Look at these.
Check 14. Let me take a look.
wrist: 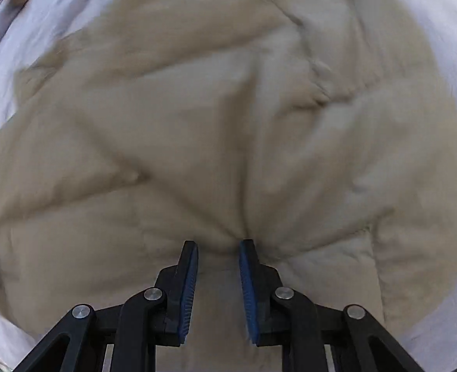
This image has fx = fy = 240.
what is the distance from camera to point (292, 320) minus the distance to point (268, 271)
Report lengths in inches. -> About -1.3 inches
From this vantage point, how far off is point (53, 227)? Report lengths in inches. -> About 5.8 inches
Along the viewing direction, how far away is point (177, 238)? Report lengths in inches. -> About 5.6 inches
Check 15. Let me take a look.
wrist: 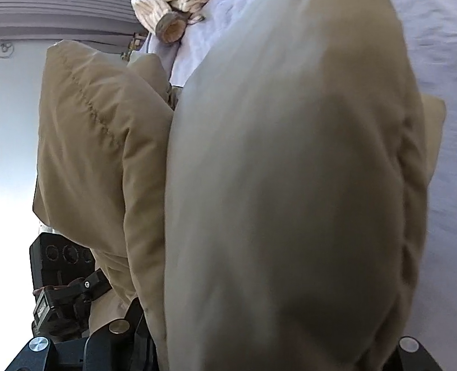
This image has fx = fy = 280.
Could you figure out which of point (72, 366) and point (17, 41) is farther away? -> Point (17, 41)
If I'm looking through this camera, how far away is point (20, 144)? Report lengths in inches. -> About 55.8 inches
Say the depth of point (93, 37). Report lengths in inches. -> About 71.3 inches
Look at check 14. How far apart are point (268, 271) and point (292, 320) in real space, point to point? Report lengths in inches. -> About 1.4 inches
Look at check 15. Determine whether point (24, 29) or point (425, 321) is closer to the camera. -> Point (425, 321)
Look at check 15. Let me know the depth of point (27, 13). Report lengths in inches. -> About 52.8 inches
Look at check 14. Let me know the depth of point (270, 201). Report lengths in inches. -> About 5.5 inches
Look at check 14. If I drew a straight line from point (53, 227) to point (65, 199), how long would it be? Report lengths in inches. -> About 1.0 inches
